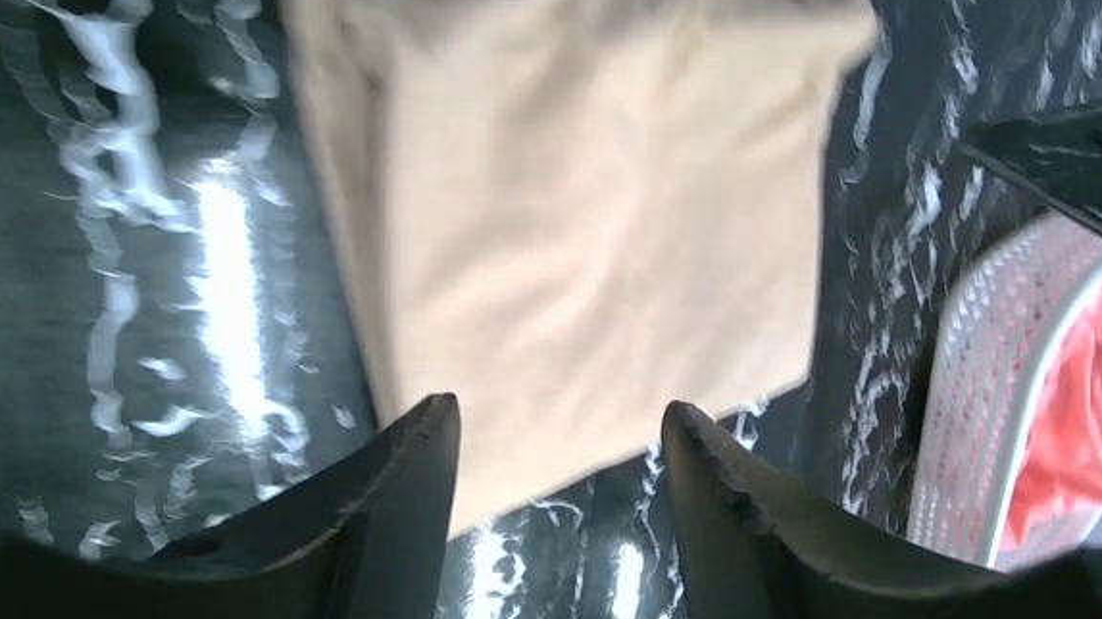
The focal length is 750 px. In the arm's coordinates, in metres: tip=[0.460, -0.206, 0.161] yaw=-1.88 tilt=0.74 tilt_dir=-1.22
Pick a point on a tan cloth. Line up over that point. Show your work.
Tan cloth: pixel (570, 137)
Where the gripper would land: (311, 223)
Offset right in the picture ≈ 0.085 m
Offset up in the picture ≈ 0.025 m
Picture right, in the arm's axes = (cos(yaw), sin(yaw)) = (cos(-1.88), sin(-1.88)) = (-0.304, -0.953)
Picture up, in the arm's axes = (-sin(yaw), cos(yaw)) = (0.953, -0.304)
Move = offset right * picture right + offset up * picture up = 0.085 * (-0.304, -0.953) + 0.025 * (0.953, -0.304) = (-0.002, -0.089) m
New position = tip + move = (0.460, -0.206) + (-0.002, -0.089) = (0.458, -0.295) m
Distance to move = sqrt((-0.002)^2 + (-0.089)^2) = 0.089 m
Lined up before the move (within 0.02 m)? 0.089 >= 0.02, so no
